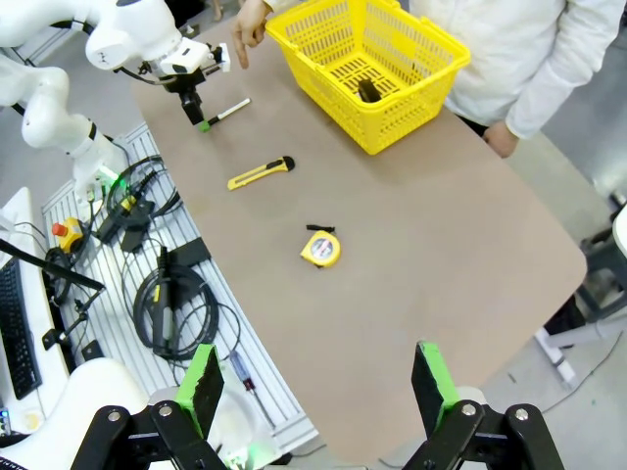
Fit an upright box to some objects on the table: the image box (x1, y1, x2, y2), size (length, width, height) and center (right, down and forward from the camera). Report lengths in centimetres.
- yellow tape measure: [301, 225, 341, 267], [7.5, 6.4, 2.3], [1.5, 2.1, 63.1] cm

